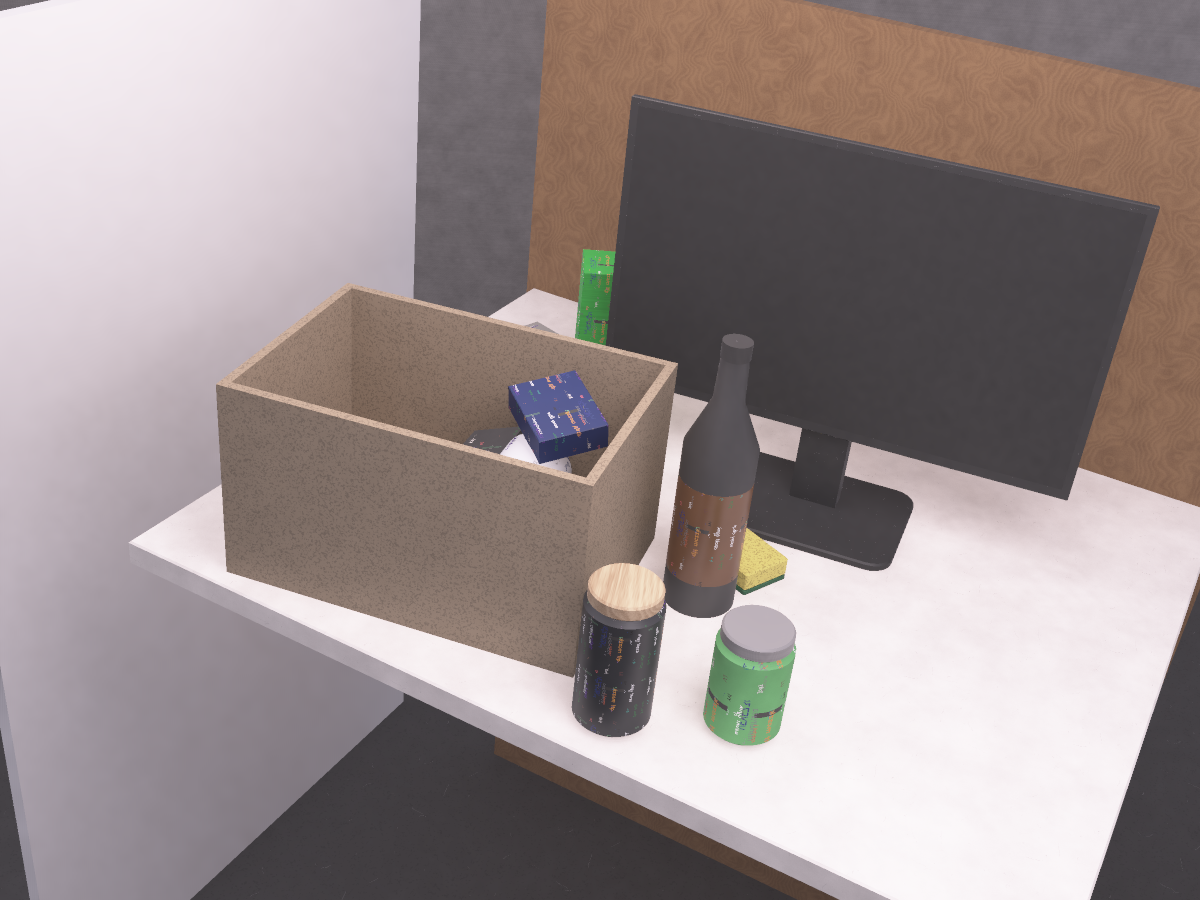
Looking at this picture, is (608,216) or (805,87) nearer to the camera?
(805,87)

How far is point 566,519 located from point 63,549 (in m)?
0.779

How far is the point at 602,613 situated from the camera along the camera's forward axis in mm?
1222

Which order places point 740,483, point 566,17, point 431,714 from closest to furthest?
point 740,483
point 566,17
point 431,714

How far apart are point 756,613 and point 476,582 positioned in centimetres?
26.7

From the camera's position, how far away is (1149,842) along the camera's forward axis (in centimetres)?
254.8

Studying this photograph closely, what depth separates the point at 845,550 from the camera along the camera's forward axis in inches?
61.62

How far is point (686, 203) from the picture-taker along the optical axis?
59.85 inches

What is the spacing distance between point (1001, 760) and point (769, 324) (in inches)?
20.55

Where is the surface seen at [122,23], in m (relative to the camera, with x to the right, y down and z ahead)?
(-0.520, -0.465, 1.539)

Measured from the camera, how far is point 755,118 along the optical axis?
1806 millimetres

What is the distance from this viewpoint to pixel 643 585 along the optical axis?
1.241 m

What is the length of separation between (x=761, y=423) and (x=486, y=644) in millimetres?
585

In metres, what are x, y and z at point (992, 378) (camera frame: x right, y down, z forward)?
(0.411, -0.075, 1.480)

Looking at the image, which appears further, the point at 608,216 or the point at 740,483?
the point at 608,216

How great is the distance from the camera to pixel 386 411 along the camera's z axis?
159.9 centimetres

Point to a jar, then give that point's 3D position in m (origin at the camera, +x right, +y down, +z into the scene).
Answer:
(750, 675), at (0.133, 0.199, 1.247)

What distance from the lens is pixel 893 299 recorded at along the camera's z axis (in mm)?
1481
